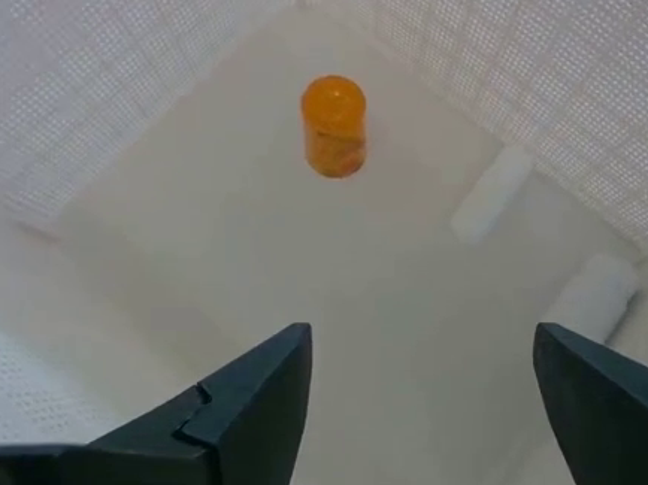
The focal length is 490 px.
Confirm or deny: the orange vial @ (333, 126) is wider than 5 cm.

no

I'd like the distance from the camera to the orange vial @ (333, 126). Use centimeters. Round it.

28 cm

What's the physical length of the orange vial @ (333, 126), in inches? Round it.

3 in

